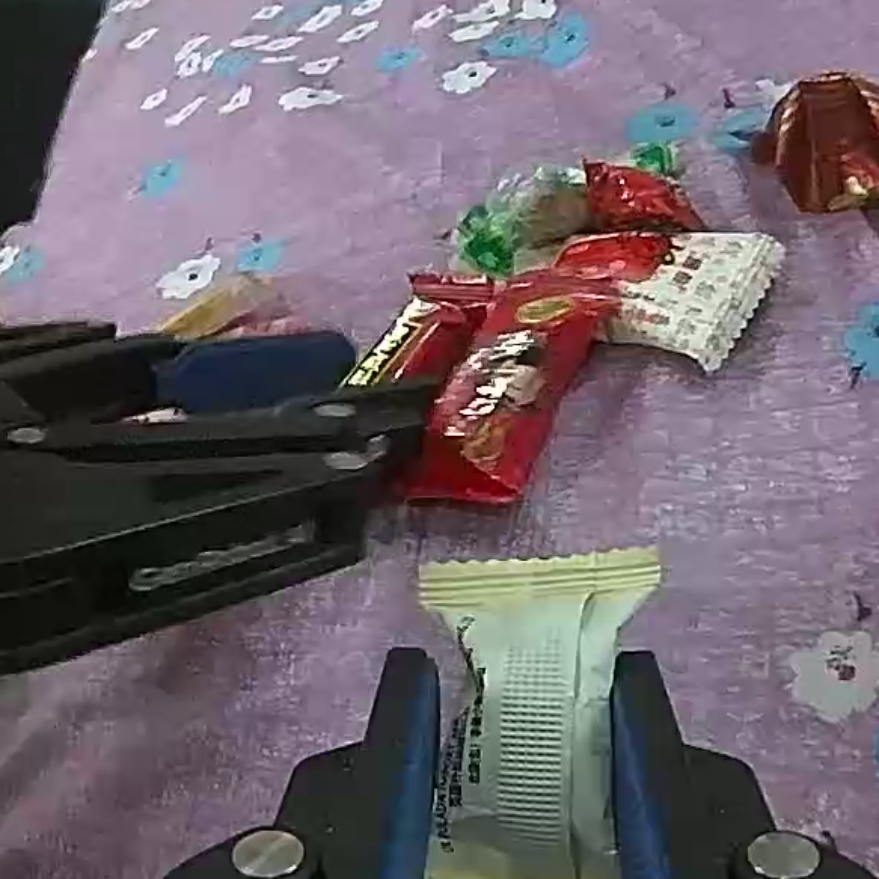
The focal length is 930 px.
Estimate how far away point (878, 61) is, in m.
0.256
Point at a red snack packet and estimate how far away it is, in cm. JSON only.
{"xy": [495, 412], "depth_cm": 20.6}
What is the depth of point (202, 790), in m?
0.193
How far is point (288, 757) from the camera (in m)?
0.190
